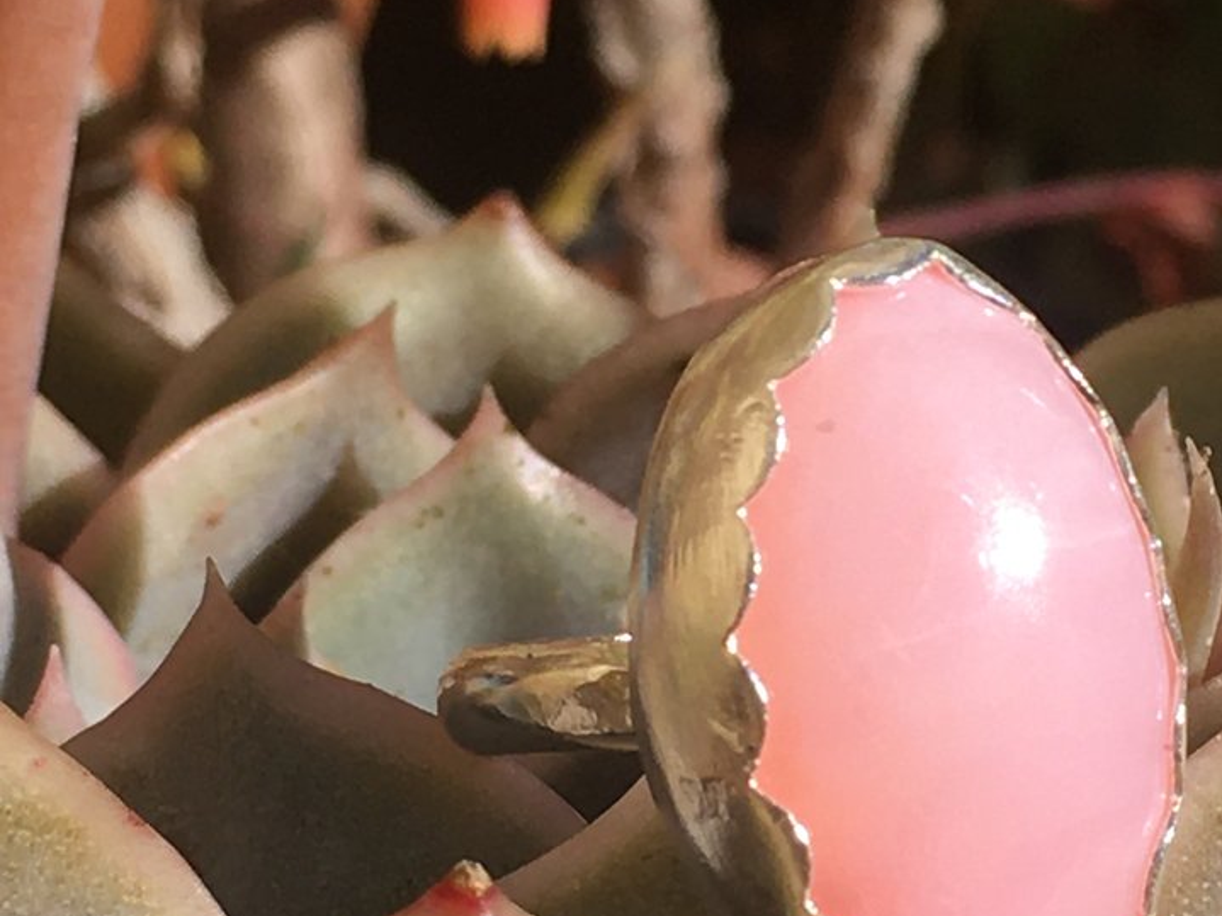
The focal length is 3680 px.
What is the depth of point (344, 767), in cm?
12.2
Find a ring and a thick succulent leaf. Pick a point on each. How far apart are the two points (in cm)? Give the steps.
Ring: pixel (889, 655), depth ≈ 10.9 cm
Thick succulent leaf: pixel (306, 785), depth ≈ 12.2 cm
Difference across the image ≈ 2.0 cm
Depth difference = 12.2 - 10.9 = 1.3 cm
Total distance = √(difference across the image² + depth difference²) = √(2.0² + 1.3²) = 2.4 cm
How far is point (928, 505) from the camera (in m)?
0.110
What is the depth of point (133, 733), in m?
0.122
